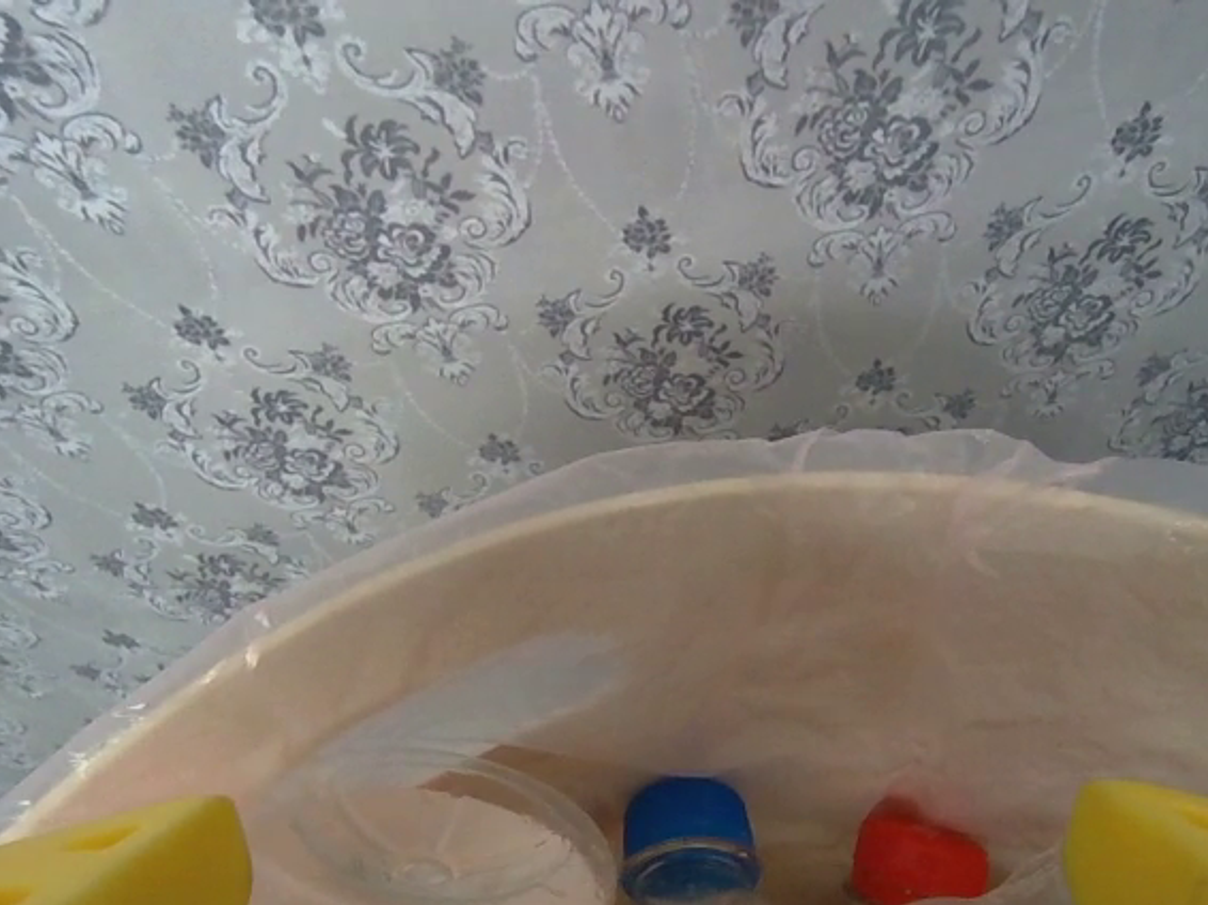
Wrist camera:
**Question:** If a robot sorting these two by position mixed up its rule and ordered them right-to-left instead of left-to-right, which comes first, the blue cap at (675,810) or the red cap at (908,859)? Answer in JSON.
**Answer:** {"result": "the red cap"}

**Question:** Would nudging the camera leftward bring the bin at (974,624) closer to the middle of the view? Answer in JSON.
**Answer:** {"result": "no"}

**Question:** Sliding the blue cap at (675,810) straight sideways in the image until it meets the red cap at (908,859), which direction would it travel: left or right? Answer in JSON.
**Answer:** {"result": "right"}

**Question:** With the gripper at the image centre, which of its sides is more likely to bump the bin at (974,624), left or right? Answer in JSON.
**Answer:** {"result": "right"}

